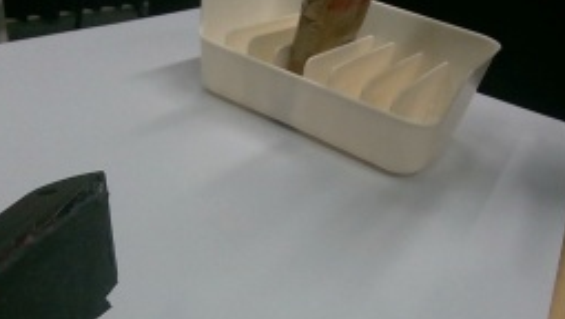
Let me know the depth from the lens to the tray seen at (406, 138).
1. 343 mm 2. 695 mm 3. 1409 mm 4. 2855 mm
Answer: 1
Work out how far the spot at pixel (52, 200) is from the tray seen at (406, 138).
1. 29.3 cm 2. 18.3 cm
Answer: 1
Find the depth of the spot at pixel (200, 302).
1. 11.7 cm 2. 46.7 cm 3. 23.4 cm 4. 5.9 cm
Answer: 3
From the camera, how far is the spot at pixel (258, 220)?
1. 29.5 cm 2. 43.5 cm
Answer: 1
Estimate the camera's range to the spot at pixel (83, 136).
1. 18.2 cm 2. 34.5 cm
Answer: 2
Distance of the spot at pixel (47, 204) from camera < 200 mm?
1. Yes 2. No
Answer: 1
